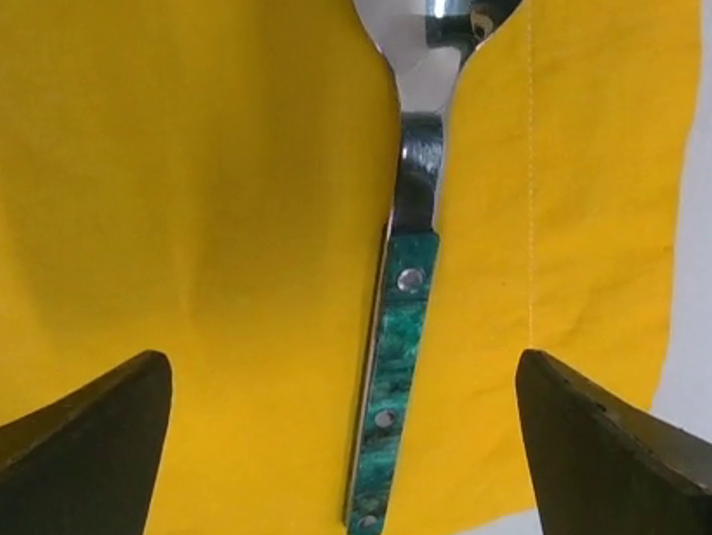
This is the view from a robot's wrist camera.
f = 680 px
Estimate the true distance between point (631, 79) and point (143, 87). 111 millimeters
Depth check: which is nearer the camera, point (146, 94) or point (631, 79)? point (146, 94)
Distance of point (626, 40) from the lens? 155 millimeters
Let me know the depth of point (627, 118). 166 millimeters
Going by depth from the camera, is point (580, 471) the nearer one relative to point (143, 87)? yes
